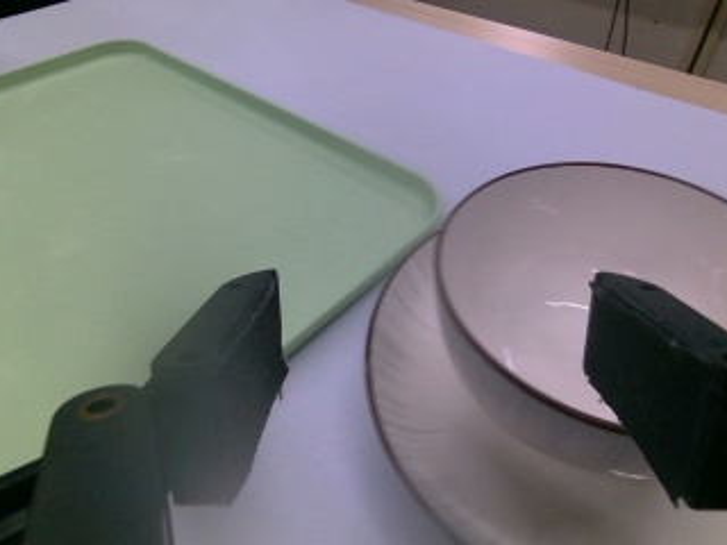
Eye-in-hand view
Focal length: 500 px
Calculate the distance from the plate at 421,443 to pixel 92,66. 448 millimetres
I want to know how far pixel 7,300 is from pixel 57,373. 63 millimetres
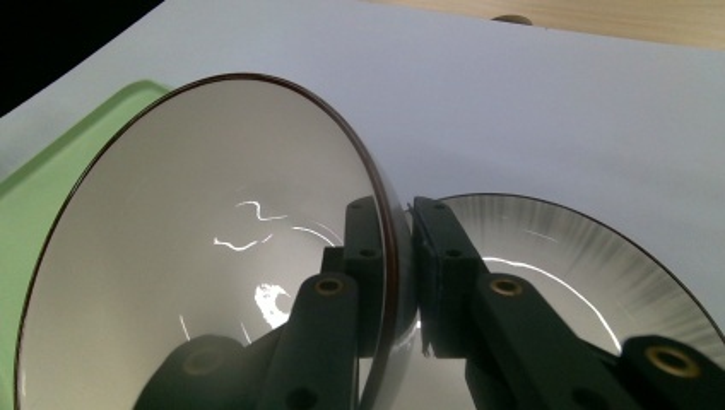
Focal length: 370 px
Calculate the distance from pixel 156,173 to the white bowl at 206,257. 38 millimetres
I want to know how far pixel 635,135 is from pixel 194,253. 268 millimetres
